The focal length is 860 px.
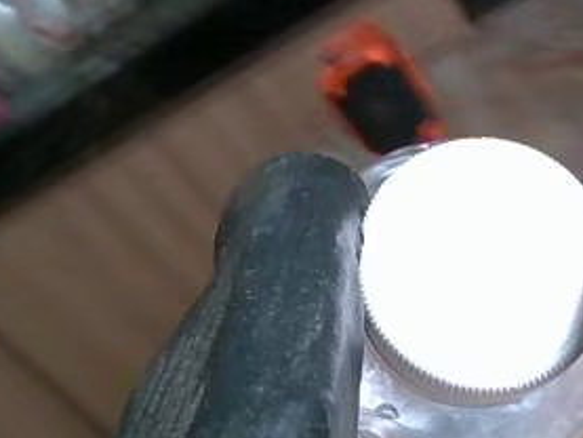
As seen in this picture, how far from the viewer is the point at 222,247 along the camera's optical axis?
0.089 meters

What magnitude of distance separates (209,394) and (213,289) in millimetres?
16

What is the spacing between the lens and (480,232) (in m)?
0.090

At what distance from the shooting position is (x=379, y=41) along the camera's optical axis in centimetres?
60.2

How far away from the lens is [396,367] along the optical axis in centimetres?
9.2

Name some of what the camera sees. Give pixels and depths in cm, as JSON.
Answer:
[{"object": "white ribbed cap", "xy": [483, 272], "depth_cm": 8.8}]

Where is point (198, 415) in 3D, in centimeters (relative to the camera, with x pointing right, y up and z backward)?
(-0.6, -1.4, -6.2)

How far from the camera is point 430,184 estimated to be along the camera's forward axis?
0.305 ft

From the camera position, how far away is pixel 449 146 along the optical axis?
9.5cm

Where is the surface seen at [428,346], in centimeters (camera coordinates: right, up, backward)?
(1.4, -1.3, -8.7)

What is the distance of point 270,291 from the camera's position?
72mm

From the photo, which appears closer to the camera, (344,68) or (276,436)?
(276,436)

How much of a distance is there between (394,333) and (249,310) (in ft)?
0.077

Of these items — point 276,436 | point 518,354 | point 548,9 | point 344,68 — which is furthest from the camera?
point 548,9

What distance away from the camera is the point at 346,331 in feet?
0.241

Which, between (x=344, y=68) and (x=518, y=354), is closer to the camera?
(x=518, y=354)

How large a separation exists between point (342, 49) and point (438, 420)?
53.9 centimetres

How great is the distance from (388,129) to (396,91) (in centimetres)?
3.0
